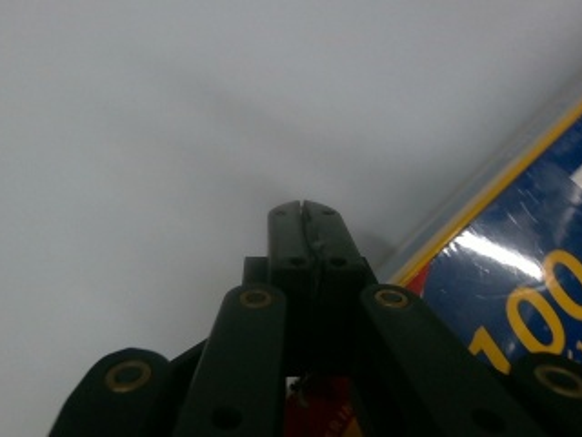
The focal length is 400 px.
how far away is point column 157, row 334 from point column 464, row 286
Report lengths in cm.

Approx. 10.3 centimetres.

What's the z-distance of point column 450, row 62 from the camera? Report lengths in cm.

Approx. 17.7 centimetres.

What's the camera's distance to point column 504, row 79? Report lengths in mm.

Approx. 177 millimetres.

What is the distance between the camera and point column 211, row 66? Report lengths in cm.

Approx. 17.0 centimetres.

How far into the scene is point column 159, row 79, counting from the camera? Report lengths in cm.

Approx. 16.7 centimetres.

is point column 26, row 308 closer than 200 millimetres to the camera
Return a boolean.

True

